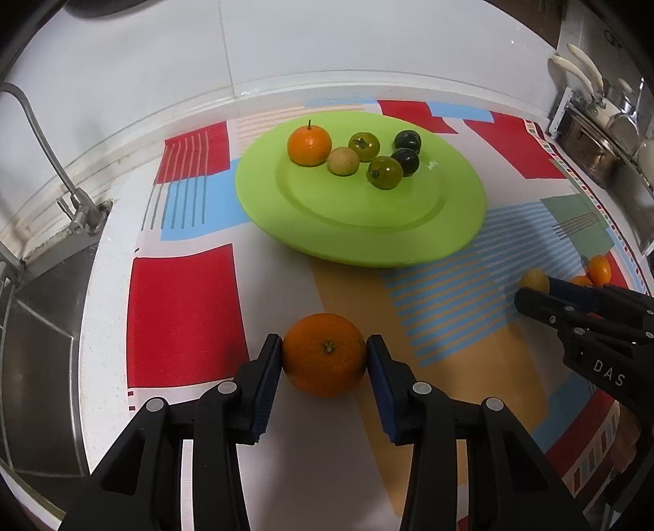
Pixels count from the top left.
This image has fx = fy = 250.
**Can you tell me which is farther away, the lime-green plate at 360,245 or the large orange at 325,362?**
the lime-green plate

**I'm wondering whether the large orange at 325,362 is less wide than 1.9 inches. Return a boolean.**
true

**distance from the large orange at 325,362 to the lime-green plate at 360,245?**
3.2 inches

